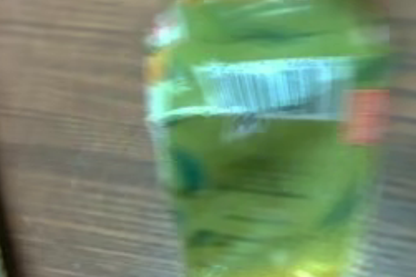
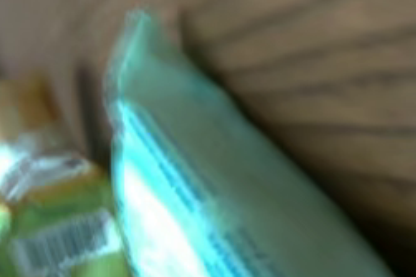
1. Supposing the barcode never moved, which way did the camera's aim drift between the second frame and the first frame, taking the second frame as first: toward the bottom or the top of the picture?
the bottom
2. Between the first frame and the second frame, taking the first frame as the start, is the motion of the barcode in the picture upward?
no
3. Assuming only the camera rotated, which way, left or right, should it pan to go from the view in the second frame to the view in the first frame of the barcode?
left
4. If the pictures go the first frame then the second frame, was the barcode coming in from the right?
yes
